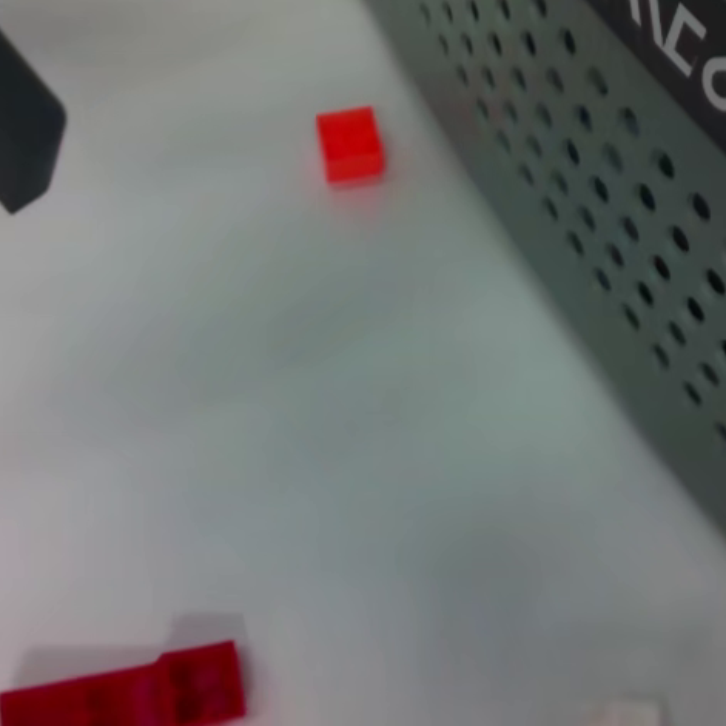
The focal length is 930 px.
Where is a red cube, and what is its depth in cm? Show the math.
Location: (347, 145)
Edge pixels: (345, 110), (357, 185)
Size in pixels = sqrt((357 - 345)**2 + (185 - 110)**2) = 76 px
Real size ~ 2.0 cm
Depth = focal length * real size / size in pixels = 930 * 2.0 / 76 = 24.5 cm
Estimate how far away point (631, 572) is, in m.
0.211
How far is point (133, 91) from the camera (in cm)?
26.0
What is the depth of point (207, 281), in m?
0.237
